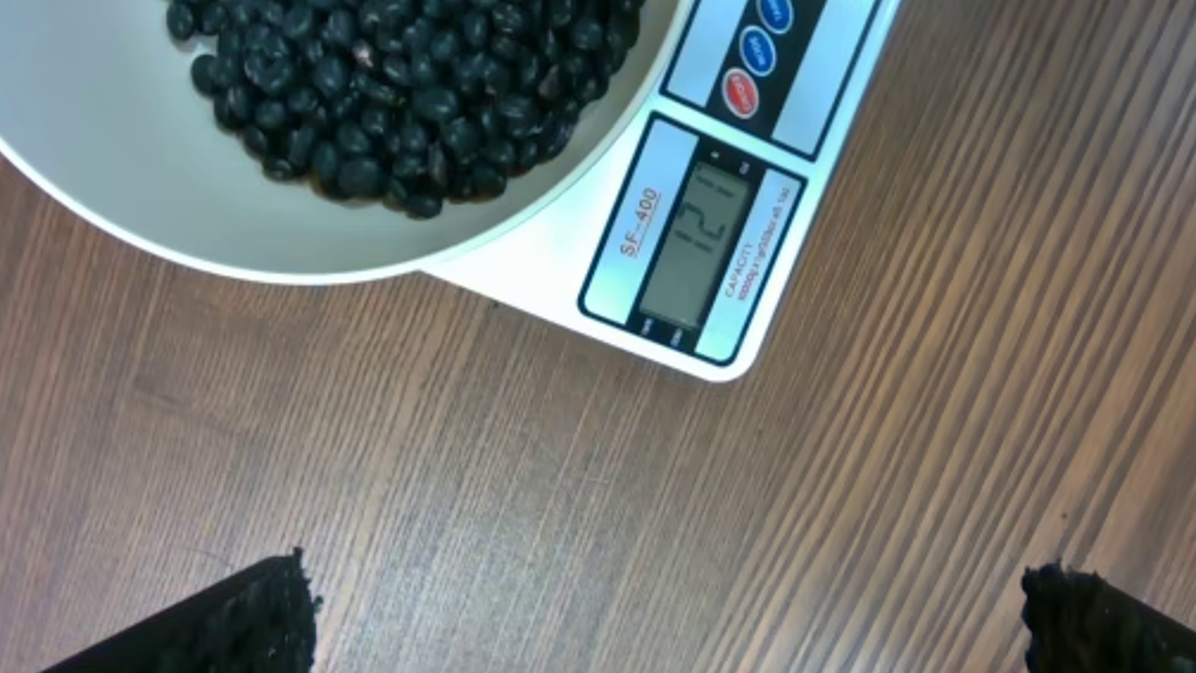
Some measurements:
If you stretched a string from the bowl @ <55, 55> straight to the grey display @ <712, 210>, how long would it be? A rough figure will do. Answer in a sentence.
The distance is about 17 centimeters.

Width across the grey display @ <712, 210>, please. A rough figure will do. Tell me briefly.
About 2 centimeters across.

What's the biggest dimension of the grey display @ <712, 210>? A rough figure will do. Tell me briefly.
Maybe 5 centimeters.

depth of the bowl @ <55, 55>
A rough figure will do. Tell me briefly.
18 centimeters or so.

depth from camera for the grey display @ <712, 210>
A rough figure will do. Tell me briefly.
Roughly 25 centimeters.

